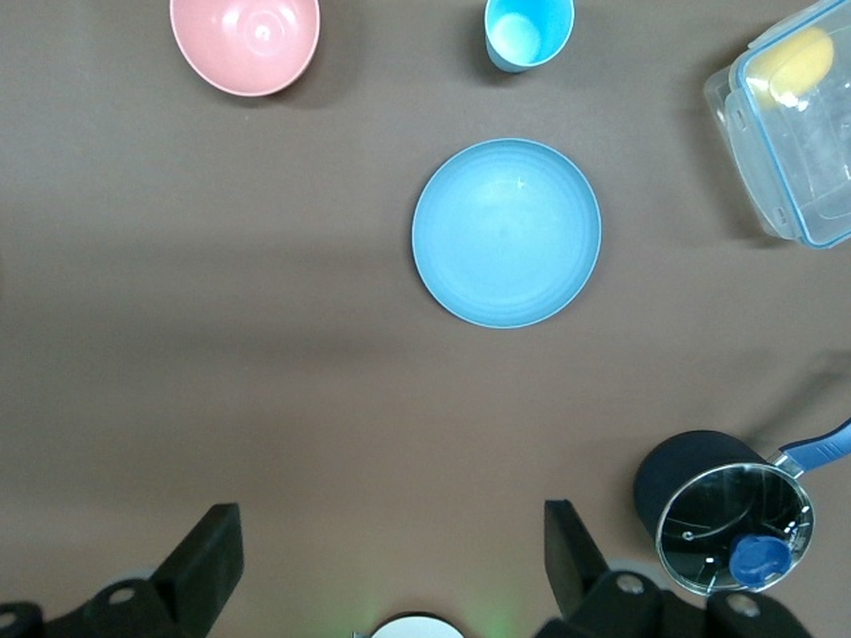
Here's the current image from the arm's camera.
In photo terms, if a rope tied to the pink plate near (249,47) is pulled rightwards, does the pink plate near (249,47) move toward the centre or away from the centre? toward the centre
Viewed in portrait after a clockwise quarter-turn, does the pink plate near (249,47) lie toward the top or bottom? top
